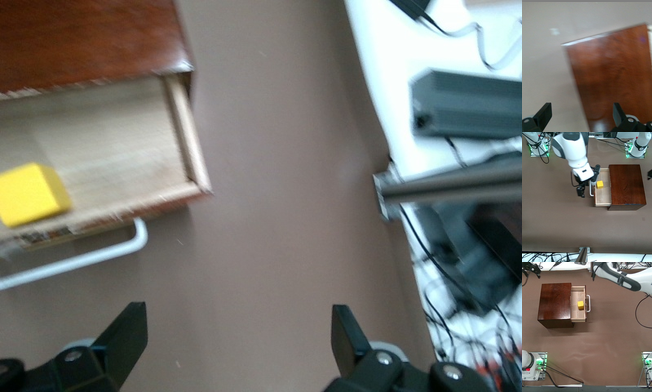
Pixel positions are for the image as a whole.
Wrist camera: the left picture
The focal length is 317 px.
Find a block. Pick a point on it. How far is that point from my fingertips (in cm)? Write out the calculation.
Where the fingertips would meet: pixel (242, 312), depth ≈ 16.4 cm
Block: pixel (31, 195), depth ≈ 30.8 cm
Forward = object depth − fingertip depth = 30.8 − 16.4 = 14.4 cm
Right of the fingertips ≈ -21.7 cm
Down from the fingertips ≈ -6.1 cm
Straight-line distance = √(forward² + right² + down²) = √(14.4² + (-21.7)² + (-6.1)²) = 26.7 cm
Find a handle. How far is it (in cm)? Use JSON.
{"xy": [82, 260], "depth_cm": 33.6}
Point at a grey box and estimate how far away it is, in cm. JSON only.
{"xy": [465, 102], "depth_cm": 56.8}
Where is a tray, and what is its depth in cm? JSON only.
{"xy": [114, 147], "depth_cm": 36.9}
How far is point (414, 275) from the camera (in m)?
0.599
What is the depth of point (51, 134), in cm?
35.3
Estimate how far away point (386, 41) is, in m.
0.576
